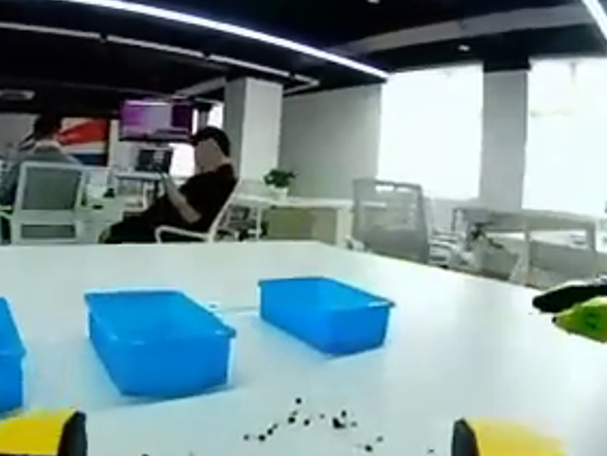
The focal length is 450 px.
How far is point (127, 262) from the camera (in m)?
0.943
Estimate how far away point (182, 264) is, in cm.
98.4
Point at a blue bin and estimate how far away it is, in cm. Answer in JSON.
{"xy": [336, 315], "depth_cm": 51.3}
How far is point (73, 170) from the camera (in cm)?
262.5
